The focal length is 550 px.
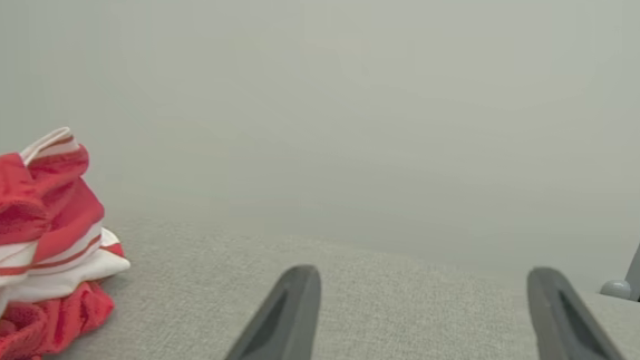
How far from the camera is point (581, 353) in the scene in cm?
7.3

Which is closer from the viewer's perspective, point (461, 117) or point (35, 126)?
point (461, 117)

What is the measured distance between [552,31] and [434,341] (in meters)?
0.421

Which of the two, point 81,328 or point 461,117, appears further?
point 461,117

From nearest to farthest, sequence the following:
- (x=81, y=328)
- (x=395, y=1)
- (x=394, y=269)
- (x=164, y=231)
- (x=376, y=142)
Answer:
1. (x=81, y=328)
2. (x=394, y=269)
3. (x=164, y=231)
4. (x=395, y=1)
5. (x=376, y=142)

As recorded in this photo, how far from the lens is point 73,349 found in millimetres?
310

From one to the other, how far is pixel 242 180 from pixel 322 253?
0.363 metres

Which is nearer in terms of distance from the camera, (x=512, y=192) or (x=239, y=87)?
(x=512, y=192)

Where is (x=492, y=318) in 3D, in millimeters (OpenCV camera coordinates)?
(116, 94, 353)

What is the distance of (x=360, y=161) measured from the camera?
714 millimetres

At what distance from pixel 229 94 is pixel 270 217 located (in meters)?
0.169

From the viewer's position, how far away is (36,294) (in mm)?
303

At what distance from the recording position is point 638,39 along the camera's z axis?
1.843 ft

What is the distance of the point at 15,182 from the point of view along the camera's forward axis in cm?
24.3

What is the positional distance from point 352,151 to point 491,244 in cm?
21.9

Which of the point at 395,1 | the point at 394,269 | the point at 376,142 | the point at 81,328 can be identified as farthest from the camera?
the point at 376,142

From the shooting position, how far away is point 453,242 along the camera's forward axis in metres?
0.712

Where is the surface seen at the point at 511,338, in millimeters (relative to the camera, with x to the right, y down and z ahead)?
(123, 103, 331)

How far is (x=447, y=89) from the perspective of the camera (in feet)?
2.124

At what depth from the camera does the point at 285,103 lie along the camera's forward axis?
71.9 centimetres

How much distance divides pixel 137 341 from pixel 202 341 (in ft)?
0.110

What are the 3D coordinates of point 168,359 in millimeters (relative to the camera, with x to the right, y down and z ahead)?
(-79, 96, 303)

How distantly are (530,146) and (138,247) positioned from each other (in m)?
0.446
